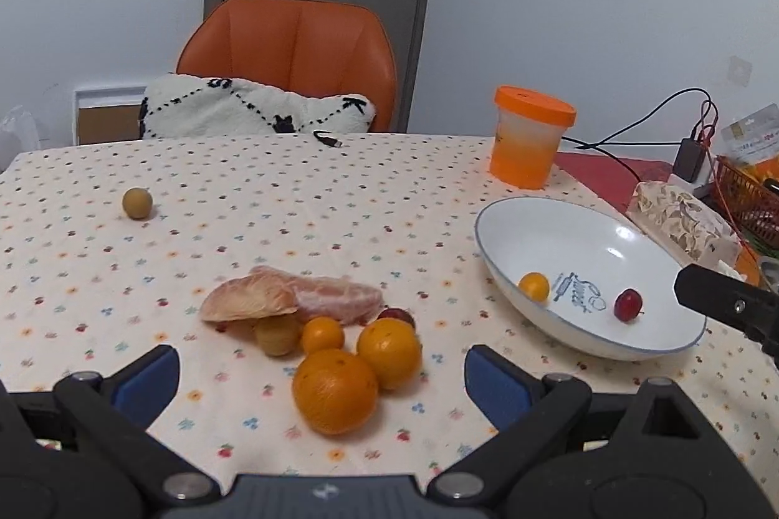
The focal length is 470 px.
**Question:** What depth would a depth sensor at the camera report for the white bowl near <529, 223>? Roughly is fine. Tell me briefly.
**Answer:** Somewhere near 0.39 m.

**Question:** Say the depth of the small red fruit near <627, 305>. Roughly is fine. Tell me briefly.
**Answer:** Looks like 0.30 m.

**Question:** Which one is deeper in the image, the orange chair near <292, 61> or the lone brown fruit near <138, 202>? Answer in a sentence.
**Answer:** I'd go with the orange chair.

**Question:** Out of the orange-lidded jar near <529, 136> and the small orange fruit near <321, 335>, which is closer in? Tell me briefly.
**Answer:** The small orange fruit, I think.

